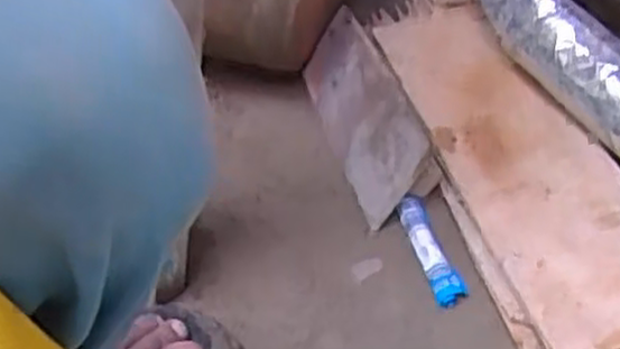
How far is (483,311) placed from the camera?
59.5 centimetres

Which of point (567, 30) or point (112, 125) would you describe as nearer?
point (112, 125)

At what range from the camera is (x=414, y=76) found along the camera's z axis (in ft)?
2.411

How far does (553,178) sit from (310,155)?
0.211 meters

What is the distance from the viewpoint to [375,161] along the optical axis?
0.690 meters

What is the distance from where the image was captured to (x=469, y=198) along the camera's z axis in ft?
2.072

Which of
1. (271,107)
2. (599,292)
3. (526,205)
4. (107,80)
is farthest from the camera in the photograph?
(271,107)

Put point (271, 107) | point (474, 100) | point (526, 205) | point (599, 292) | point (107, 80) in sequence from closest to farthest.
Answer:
point (107, 80) < point (599, 292) < point (526, 205) < point (474, 100) < point (271, 107)

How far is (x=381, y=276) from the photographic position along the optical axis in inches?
24.93

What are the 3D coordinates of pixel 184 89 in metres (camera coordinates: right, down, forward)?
(-0.033, -0.022, 0.241)

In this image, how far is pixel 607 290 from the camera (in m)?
0.555

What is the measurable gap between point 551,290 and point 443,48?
0.269 metres

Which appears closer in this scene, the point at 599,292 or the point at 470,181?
the point at 599,292

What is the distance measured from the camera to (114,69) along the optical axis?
0.220m

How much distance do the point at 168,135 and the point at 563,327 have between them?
0.383 m

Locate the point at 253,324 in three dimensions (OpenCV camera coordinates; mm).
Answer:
(-39, 106, 612)

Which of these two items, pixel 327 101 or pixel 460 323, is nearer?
pixel 460 323

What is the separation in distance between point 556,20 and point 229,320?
1.101 ft

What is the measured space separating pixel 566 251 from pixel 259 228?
9.60 inches

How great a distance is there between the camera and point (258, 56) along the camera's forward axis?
756 mm

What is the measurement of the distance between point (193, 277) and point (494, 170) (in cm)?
24.2

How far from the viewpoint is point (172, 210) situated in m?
0.243

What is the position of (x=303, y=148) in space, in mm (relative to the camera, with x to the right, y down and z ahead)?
(-5, -21, 743)
